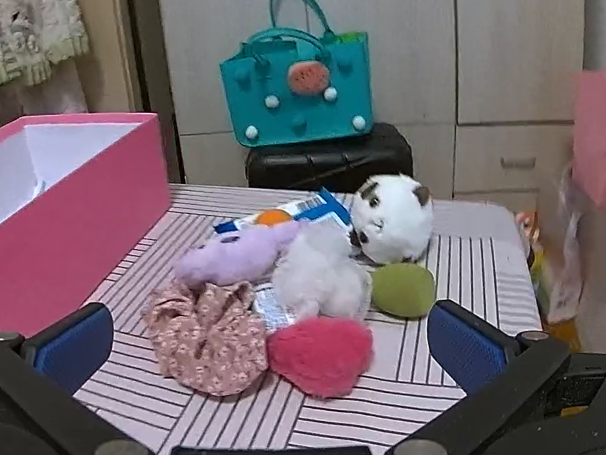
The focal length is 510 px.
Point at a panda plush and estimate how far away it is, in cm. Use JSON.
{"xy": [394, 219], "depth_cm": 38.7}
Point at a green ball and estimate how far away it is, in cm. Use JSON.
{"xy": [404, 290], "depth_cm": 34.4}
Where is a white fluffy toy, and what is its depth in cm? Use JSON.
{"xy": [319, 277], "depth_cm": 33.6}
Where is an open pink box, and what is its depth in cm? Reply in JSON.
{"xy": [34, 219], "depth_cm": 34.3}
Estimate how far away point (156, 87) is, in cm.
130.8
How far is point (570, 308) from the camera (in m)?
1.146
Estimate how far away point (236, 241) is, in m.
0.366
